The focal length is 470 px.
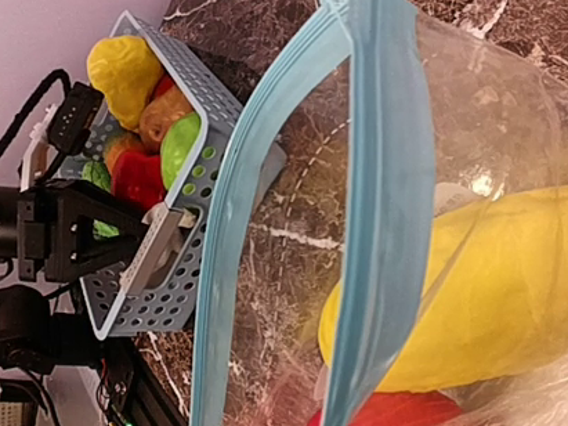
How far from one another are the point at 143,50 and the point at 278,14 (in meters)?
0.126

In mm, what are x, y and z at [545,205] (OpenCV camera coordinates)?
(82, -3, 134)

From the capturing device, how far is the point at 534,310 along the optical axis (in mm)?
126

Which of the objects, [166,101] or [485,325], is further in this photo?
[166,101]

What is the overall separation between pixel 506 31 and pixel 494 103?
0.058 m

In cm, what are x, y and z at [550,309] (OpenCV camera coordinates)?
(8.1, 2.9, 12.7)

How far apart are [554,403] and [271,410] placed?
0.206 m

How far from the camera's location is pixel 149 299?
35.2cm

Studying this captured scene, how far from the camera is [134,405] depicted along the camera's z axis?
464 millimetres

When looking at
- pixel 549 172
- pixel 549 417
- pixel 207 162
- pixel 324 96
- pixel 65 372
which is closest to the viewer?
pixel 549 417

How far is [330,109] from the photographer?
33.0 cm

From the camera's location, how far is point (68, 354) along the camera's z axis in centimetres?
47.7

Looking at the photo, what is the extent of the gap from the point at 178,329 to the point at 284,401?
14.4cm

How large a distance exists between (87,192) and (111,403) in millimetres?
286

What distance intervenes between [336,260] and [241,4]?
297 millimetres

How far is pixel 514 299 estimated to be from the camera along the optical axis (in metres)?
0.126

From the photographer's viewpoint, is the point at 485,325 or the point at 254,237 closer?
the point at 485,325

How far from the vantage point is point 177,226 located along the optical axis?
0.321 metres

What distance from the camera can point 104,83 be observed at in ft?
1.304

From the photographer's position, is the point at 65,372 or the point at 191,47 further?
the point at 65,372

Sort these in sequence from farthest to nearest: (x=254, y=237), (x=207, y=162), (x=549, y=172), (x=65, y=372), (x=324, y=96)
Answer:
(x=65, y=372) → (x=254, y=237) → (x=324, y=96) → (x=207, y=162) → (x=549, y=172)

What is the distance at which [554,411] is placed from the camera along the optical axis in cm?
16.8

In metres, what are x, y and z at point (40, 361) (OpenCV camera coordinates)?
(-0.261, 0.156, 0.443)
